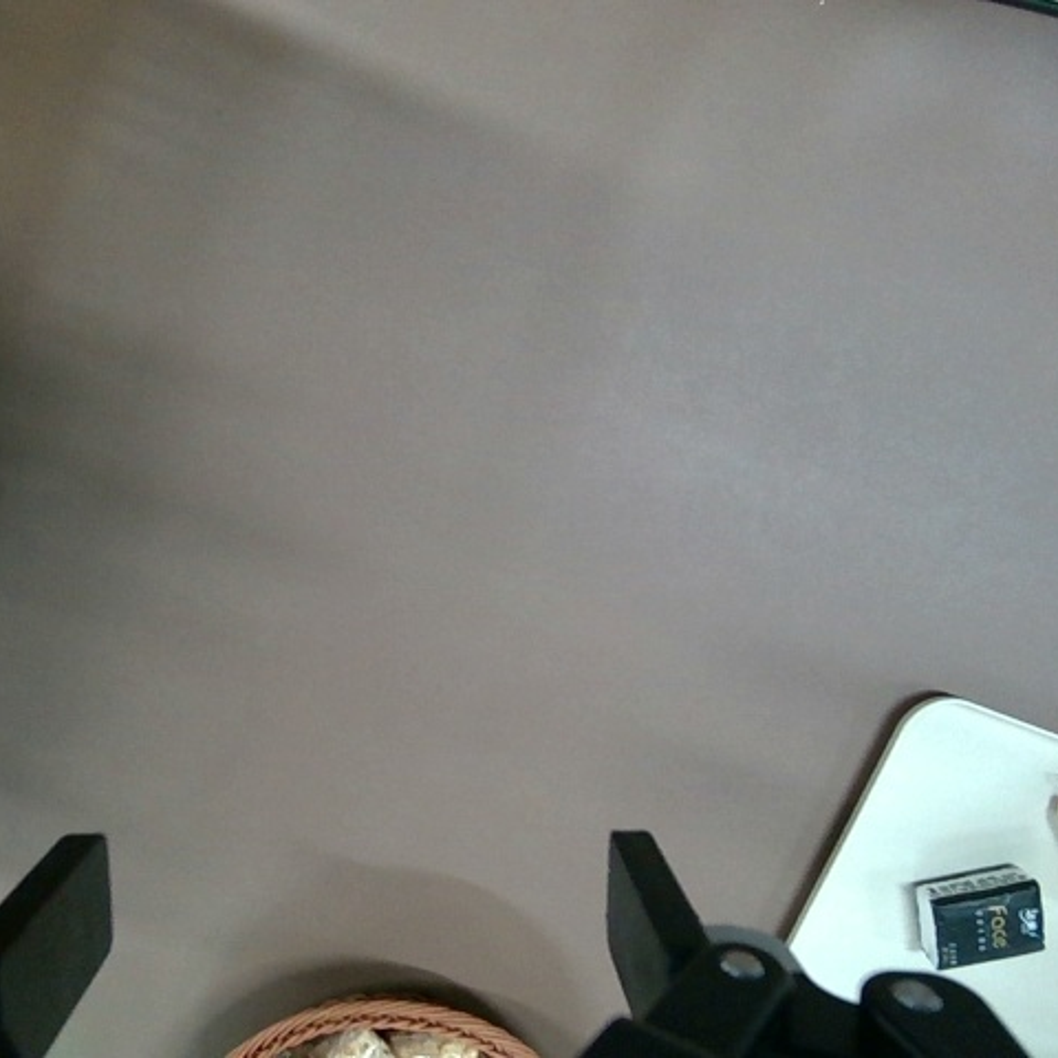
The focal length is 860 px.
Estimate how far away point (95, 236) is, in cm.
49.8
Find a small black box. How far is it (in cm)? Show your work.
Location: (979, 915)
Edges: (919, 927), (1040, 904)
Apparent size = √((1040 − 919)² + (927 − 904)²) = 123 px
Real size ≈ 7.4 cm
Distance from the camera = focal length × real size / apparent size = 860 × 7.4 / 123 = 51.7 cm
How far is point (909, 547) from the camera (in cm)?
51.6
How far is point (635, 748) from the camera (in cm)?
54.1
